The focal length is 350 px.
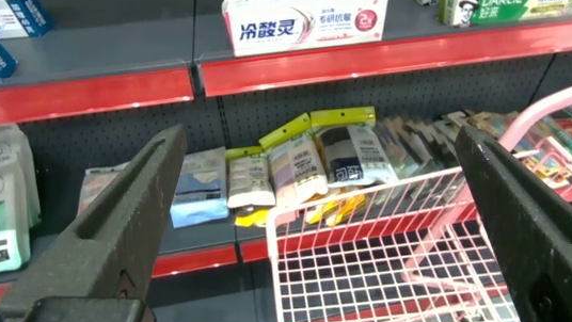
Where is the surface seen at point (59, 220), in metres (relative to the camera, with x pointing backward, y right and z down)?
(-0.795, -0.499, 0.130)

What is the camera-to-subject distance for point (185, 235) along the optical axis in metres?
0.74

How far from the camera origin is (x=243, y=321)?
997 millimetres

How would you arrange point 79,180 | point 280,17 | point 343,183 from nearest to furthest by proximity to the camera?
point 280,17 < point 343,183 < point 79,180

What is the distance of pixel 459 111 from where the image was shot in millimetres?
978

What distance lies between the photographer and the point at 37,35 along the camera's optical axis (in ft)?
1.61

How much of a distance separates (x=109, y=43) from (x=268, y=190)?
0.42 m

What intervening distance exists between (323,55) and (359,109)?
0.45m

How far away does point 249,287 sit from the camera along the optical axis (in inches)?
41.39

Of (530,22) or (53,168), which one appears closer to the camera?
(530,22)

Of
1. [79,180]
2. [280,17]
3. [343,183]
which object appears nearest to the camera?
[280,17]

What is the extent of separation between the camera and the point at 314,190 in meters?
0.73

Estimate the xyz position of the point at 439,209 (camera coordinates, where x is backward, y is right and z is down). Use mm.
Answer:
(-760, 332, 104)

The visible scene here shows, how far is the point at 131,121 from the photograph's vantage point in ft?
2.68

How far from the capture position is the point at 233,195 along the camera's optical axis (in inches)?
29.62

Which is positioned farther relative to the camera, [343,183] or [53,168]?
[53,168]

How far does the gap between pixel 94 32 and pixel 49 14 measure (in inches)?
4.86

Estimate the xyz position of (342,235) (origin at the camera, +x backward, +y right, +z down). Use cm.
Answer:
(-77.1, 12.3, 16.0)

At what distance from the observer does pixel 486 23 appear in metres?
0.47

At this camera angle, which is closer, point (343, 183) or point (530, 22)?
point (530, 22)

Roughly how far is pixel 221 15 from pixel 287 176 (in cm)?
37.3

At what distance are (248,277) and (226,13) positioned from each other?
850 mm

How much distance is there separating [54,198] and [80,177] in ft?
0.23
